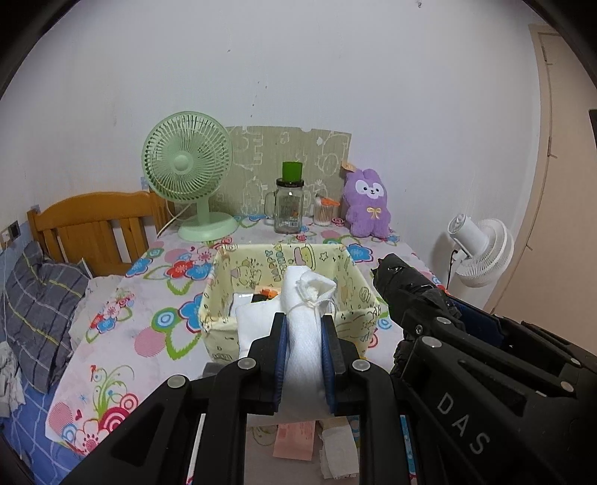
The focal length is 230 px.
Estimate the camera's range to the point at column 212, row 146. 411mm
Find the difference in distance from the camera, the point at column 463, row 140 versus the point at column 159, row 332. 337mm
Is the point at column 252, row 325 further back in the scene than the point at column 160, row 134? No
Give the depth of the point at column 179, row 238 relative to the camera. 559mm
